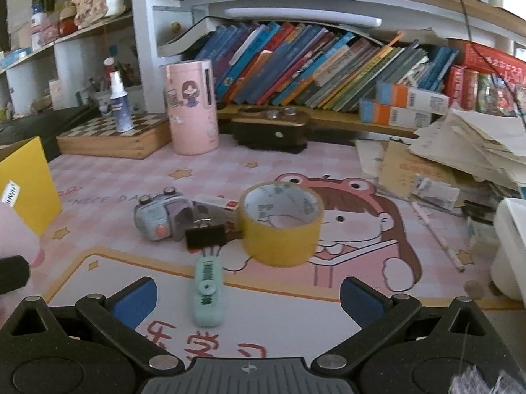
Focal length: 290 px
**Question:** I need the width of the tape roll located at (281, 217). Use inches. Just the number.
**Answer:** 2.8

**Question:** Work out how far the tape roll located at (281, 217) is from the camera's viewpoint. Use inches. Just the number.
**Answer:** 12.8

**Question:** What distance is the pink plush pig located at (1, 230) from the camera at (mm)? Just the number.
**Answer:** 119

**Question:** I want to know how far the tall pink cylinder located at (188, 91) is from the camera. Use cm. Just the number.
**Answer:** 42.5

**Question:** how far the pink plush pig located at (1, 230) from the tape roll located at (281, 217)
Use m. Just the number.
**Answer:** 0.275

